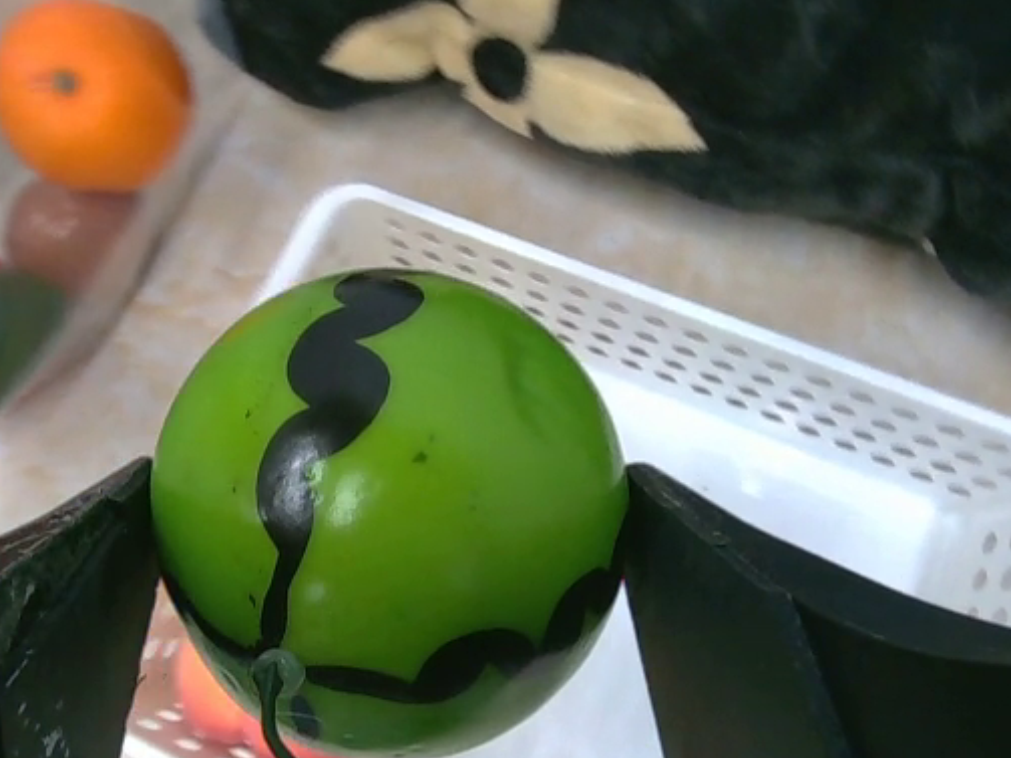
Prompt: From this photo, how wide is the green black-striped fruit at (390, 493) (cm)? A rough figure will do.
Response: Around 7 centimeters, I'd say.

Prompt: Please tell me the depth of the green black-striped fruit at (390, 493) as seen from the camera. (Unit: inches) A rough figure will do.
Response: Close to 4 inches.

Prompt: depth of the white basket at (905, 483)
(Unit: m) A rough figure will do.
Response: 0.32 meters.

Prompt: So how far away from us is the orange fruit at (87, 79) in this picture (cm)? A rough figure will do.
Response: 29 centimeters, roughly.

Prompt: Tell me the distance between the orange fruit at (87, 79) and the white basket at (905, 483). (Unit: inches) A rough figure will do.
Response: Estimated: 14 inches.

